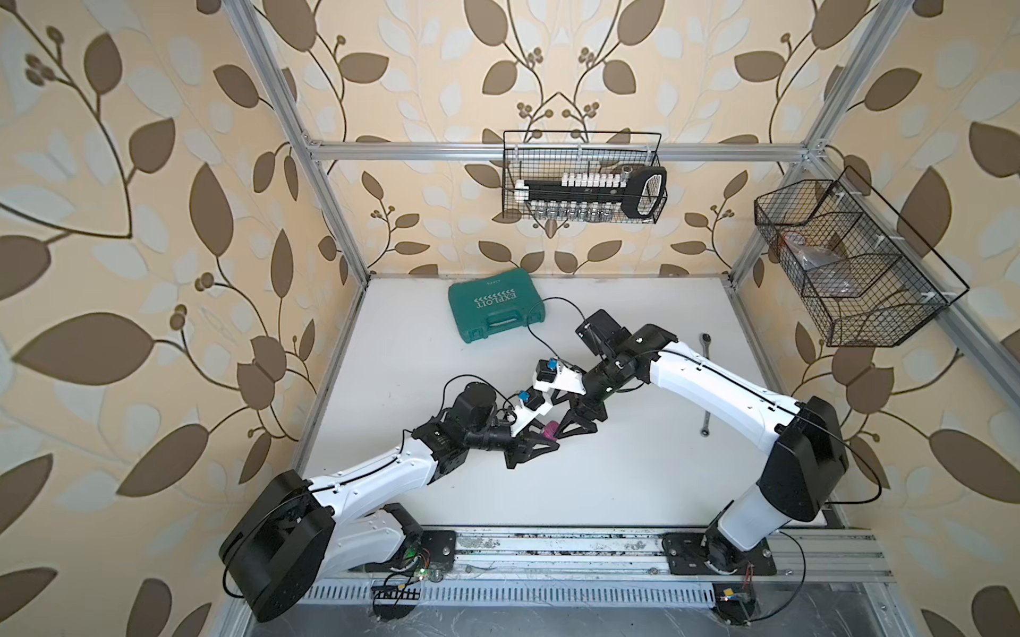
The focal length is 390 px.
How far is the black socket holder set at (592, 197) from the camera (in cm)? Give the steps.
Edges: (590, 172), (593, 222)
Physical size ~ 11.5 cm
Apparent size = sqrt((593 - 590)**2 + (222 - 172)**2) = 50 px
Distance = focal length * physical size / apparent size = 390 * 11.5 / 50 = 89.7 cm
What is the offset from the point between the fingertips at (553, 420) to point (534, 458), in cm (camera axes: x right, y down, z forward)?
-3.6, 6.4, -2.2
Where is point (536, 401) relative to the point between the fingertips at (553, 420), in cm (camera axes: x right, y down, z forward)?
-3.4, -5.4, -7.9
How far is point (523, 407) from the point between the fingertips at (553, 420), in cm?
10.4
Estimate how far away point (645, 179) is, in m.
0.832
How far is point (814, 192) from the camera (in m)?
0.941
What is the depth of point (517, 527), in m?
0.777
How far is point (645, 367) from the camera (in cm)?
57.1
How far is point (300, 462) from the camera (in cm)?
91.7
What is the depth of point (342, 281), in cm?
117.8
